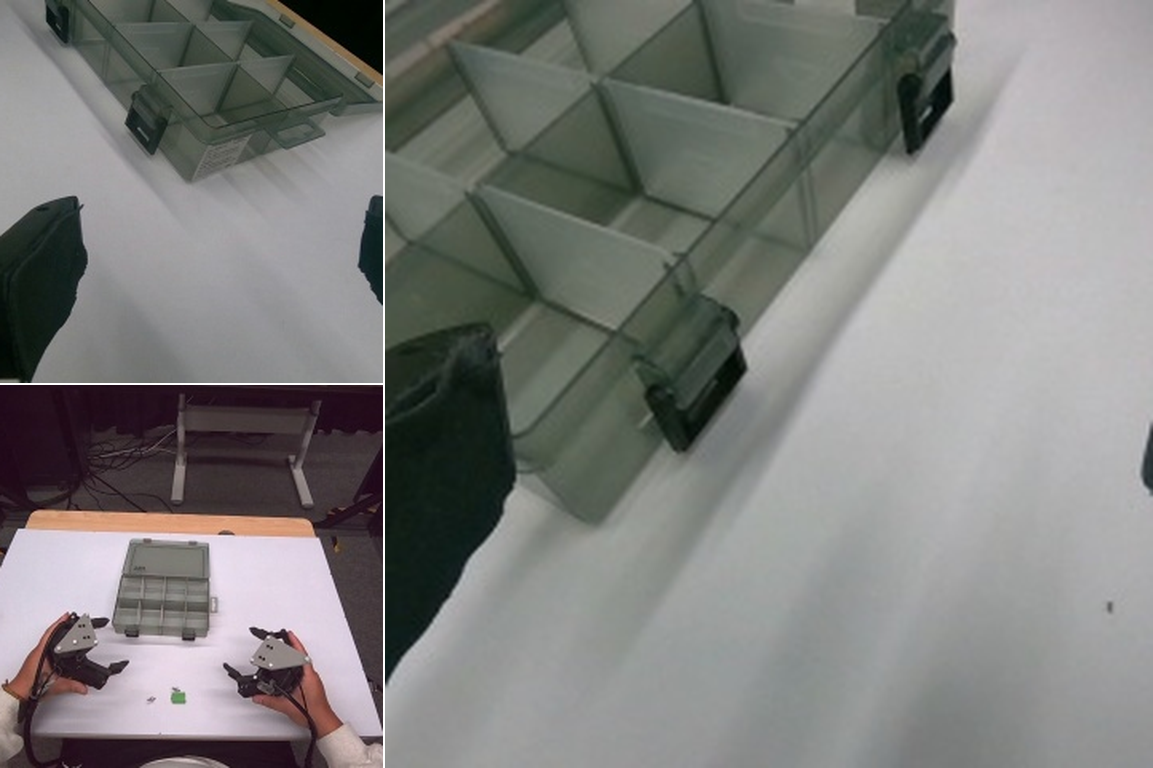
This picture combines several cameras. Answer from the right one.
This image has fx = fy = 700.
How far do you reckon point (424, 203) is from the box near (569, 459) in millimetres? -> 105
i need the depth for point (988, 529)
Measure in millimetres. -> 145
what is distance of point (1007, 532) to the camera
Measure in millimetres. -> 143
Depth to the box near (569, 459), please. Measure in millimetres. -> 136
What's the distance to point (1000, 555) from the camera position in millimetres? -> 141
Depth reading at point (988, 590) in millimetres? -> 137
